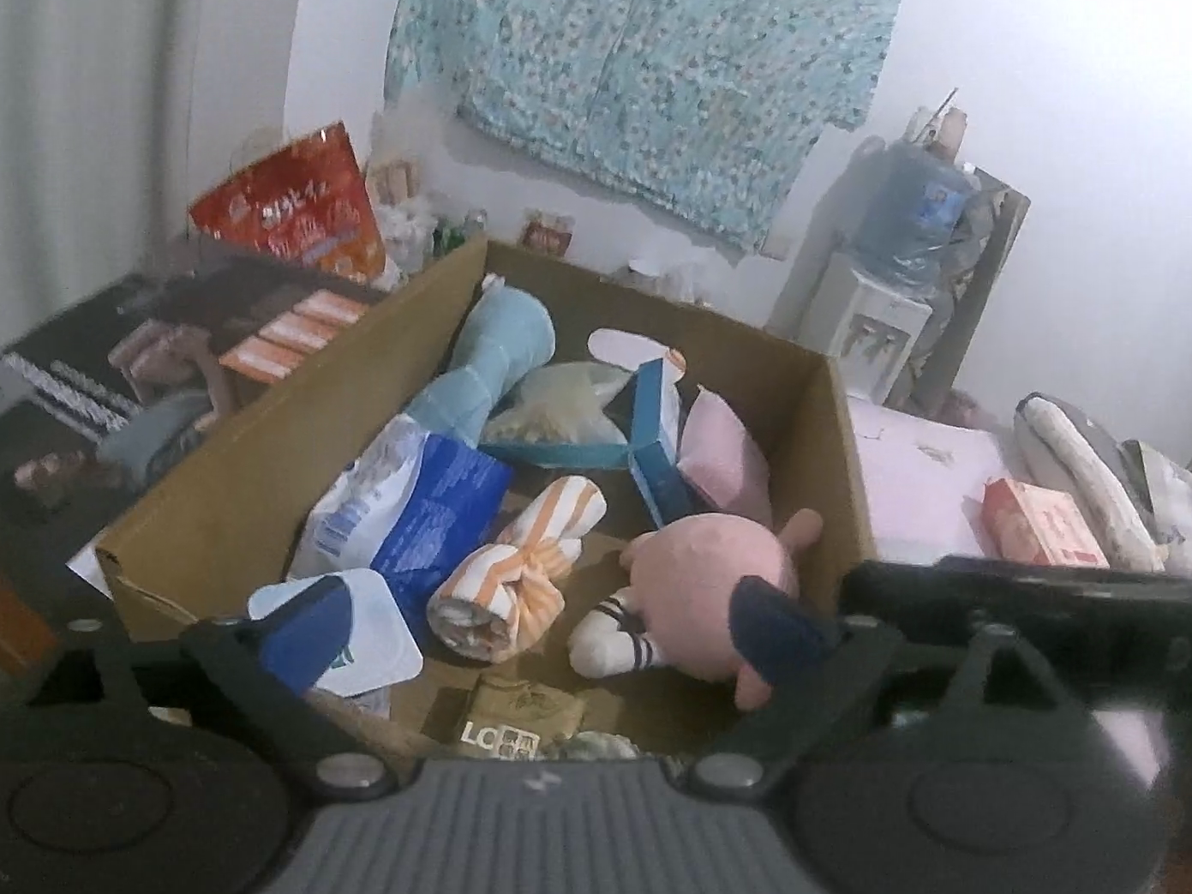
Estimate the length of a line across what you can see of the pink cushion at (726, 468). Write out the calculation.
Physical size ≈ 9.3 cm
Edges: (687, 416), (769, 525)
Size in pixels = √((769 - 687)² + (525 - 416)²) = 136 px
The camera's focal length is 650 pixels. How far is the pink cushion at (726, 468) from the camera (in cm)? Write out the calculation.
Distance = focal length × physical size / size in pixels = 650 × 9.3 / 136 = 44.4 cm
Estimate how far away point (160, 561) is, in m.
0.215
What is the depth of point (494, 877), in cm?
4.6
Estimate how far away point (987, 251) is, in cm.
150.0
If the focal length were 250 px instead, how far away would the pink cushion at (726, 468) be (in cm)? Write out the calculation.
Distance = focal length × physical size / size in pixels = 250 × 9.3 / 136 = 17.1 cm
